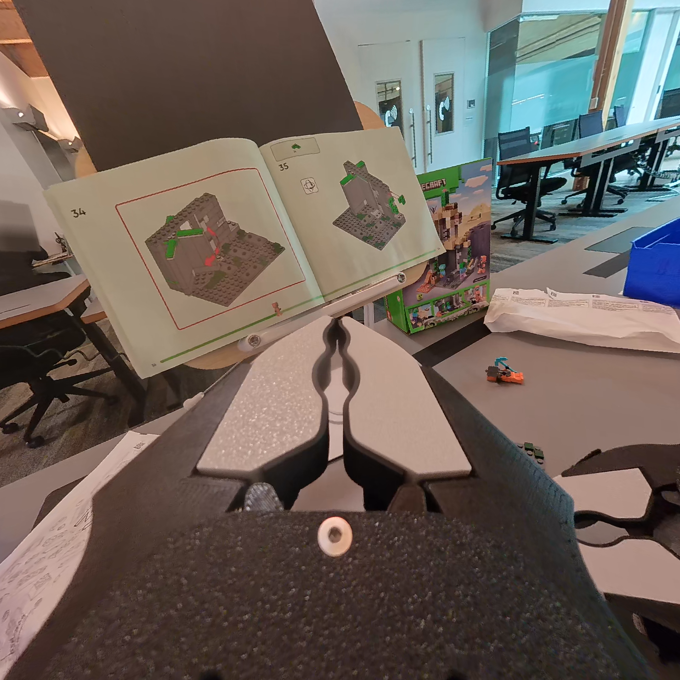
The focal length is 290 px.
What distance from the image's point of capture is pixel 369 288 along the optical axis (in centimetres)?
33.1

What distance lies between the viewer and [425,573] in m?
0.045

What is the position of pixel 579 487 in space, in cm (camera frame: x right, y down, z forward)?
(15.6, 9.6, 18.6)

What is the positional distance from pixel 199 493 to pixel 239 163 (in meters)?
0.308

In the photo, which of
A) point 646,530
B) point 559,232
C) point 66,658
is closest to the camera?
point 66,658

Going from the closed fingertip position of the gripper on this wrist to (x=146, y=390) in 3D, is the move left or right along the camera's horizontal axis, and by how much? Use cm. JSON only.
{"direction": "left", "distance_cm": 127.7}

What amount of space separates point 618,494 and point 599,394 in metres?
0.241

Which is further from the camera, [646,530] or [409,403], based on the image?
[646,530]

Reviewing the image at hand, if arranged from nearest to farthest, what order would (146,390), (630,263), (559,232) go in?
1. (630,263)
2. (146,390)
3. (559,232)

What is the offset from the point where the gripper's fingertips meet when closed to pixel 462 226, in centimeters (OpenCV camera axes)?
(21.7, -19.1, 35.9)

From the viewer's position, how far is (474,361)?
1.490 ft

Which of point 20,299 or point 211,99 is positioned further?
point 20,299

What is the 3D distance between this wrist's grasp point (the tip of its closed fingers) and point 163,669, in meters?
0.121

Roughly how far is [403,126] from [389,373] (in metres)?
5.814

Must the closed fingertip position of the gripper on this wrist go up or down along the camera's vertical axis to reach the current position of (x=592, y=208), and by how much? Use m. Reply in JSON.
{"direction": "up", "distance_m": 1.512}

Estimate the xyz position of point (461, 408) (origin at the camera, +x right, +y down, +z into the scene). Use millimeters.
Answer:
(34, 19, 80)

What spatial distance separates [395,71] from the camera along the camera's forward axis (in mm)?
4243

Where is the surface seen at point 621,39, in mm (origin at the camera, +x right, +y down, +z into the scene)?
(3437, -3666, 3480)

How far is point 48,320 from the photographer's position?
1320 millimetres

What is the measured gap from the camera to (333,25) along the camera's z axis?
3.684 m

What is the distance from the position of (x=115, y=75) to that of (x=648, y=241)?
2.663ft

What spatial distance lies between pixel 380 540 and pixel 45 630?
0.051m

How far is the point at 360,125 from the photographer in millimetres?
354

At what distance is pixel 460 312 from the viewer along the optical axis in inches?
22.29

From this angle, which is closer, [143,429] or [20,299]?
[143,429]

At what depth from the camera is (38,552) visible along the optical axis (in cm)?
29.8

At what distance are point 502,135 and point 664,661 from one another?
4114mm
